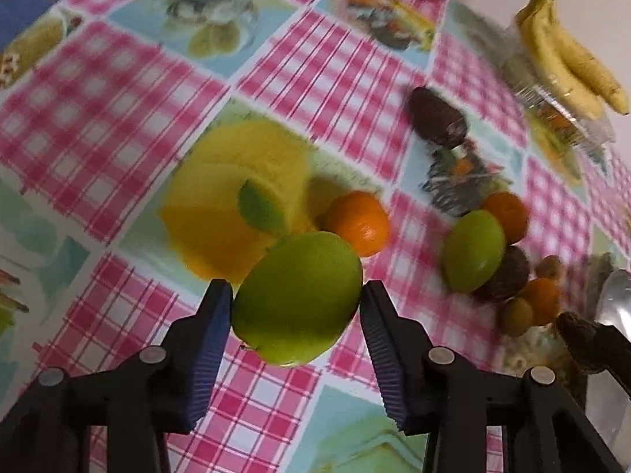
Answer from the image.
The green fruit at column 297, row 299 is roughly 5 centimeters across.
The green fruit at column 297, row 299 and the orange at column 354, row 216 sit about 8 centimeters from each other.
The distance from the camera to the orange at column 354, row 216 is 17 centimeters.
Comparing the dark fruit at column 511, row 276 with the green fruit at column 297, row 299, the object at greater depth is the dark fruit.
